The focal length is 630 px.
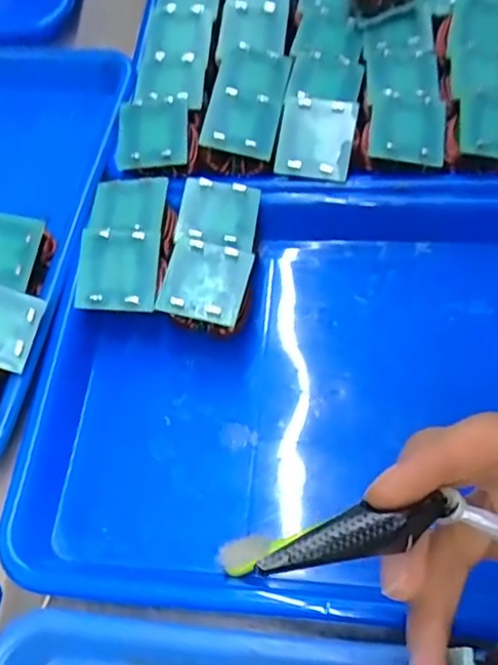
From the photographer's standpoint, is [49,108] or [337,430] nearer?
[337,430]

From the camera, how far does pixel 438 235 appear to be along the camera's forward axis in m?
0.40

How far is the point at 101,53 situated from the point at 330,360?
0.978ft

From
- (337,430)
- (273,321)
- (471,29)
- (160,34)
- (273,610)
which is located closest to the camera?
(273,610)

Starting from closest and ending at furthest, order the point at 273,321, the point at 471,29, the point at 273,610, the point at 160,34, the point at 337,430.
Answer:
the point at 273,610, the point at 337,430, the point at 273,321, the point at 471,29, the point at 160,34

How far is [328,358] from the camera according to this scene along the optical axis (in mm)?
368

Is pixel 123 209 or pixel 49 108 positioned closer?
pixel 123 209

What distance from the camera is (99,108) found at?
49.1 centimetres

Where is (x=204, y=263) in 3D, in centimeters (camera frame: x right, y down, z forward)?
(-2.5, -3.7, 35.5)

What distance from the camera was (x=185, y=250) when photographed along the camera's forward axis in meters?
0.36

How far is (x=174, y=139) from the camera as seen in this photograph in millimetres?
409

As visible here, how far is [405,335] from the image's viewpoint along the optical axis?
0.37 metres

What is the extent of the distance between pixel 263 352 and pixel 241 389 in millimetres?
26

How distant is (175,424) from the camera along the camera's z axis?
35.6 centimetres

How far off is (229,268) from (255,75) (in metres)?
0.15

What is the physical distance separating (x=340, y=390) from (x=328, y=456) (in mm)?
40

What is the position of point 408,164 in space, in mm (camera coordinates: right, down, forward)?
(97, -101, 391)

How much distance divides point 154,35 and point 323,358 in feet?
0.92

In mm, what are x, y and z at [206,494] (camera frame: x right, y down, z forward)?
(-23, 87, 331)

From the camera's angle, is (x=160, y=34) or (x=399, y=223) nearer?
(x=399, y=223)

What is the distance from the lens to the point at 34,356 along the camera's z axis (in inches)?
13.92

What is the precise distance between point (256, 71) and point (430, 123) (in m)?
0.12

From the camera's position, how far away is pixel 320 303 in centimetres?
39.2
